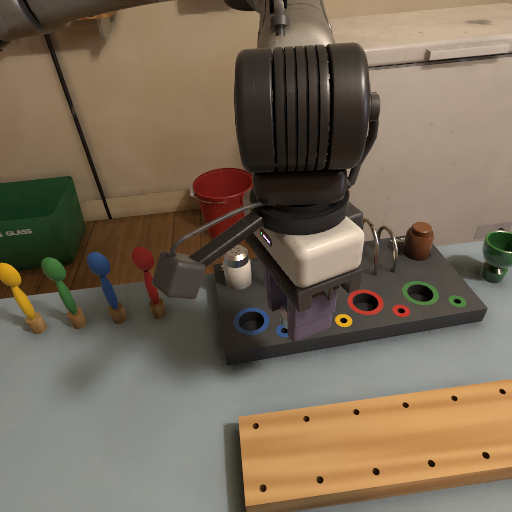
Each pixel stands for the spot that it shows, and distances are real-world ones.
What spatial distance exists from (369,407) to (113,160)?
185.8 cm

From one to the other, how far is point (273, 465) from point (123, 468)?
0.14 metres

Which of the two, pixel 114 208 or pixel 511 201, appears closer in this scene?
pixel 511 201

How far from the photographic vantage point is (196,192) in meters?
1.75

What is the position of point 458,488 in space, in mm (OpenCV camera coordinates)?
(169, 194, 332)

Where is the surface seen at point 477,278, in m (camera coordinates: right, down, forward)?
(0.290, 0.029, 0.522)

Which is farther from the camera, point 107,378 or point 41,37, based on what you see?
point 41,37

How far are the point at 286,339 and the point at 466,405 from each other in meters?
0.18

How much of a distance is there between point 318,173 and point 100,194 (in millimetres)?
1963

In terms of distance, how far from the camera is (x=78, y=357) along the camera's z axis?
1.515 feet

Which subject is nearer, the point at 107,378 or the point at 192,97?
the point at 107,378

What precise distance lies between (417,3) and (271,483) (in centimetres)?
193.5

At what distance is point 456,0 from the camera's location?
1667 mm

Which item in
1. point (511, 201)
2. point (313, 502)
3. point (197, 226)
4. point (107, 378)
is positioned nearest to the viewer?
point (313, 502)

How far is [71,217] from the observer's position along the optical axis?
1.85 meters

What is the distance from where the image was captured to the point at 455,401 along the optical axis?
36.4 centimetres

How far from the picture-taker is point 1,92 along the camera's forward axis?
1691mm

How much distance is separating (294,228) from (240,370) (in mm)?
230

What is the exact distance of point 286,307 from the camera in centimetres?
35.3

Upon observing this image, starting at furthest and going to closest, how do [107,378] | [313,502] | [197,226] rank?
[197,226] → [107,378] → [313,502]

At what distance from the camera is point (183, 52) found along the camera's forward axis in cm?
167.4

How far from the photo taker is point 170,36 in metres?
1.63

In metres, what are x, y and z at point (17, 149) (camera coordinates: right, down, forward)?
(-1.106, -0.494, 1.848)
